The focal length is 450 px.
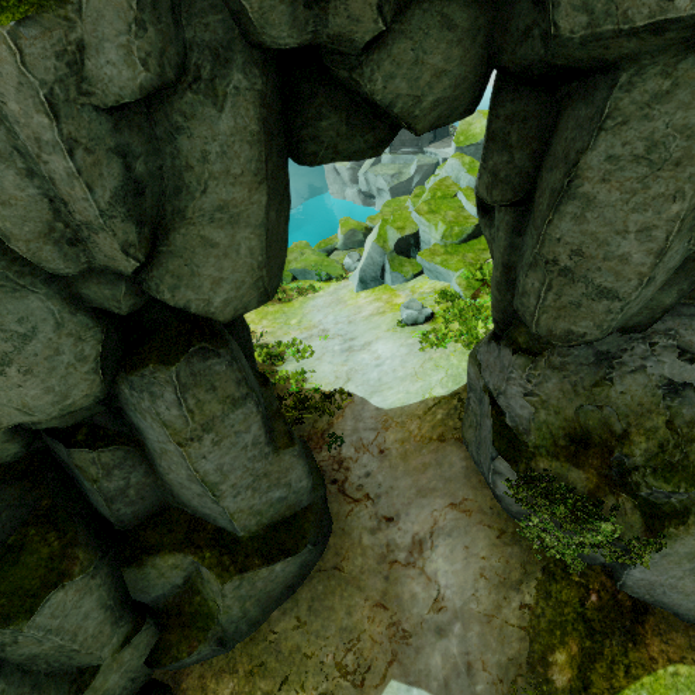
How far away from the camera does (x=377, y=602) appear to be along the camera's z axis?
10941mm

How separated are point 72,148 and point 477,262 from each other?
53.5ft

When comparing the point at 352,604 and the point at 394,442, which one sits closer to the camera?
the point at 352,604

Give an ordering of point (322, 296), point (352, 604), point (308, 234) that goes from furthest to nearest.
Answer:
point (308, 234) → point (322, 296) → point (352, 604)

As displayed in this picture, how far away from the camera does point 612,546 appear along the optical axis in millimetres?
8079

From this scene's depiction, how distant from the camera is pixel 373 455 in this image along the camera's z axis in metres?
12.9

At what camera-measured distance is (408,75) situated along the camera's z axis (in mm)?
5051

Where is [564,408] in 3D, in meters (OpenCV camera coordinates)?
(3.81, 1.04, 8.32)

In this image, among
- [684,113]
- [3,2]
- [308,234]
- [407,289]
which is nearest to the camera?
[3,2]

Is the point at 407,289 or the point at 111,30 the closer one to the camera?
the point at 111,30

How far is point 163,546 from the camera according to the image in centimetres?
975

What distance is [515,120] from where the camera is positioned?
611 centimetres

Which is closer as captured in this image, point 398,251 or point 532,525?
point 532,525

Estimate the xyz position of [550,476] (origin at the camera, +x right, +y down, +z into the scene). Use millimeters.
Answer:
(3577, 2247, 8429)

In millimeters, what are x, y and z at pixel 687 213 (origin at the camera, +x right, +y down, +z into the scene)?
(3660, -1477, 5050)

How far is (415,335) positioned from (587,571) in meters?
8.47

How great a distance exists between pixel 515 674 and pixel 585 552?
3.23 meters

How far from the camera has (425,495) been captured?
11.6 meters

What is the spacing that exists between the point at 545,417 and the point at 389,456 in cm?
521

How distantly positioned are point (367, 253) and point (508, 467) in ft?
48.4

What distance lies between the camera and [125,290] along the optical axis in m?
6.10

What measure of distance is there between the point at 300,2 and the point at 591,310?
17.2 ft

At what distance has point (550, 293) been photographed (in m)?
6.57
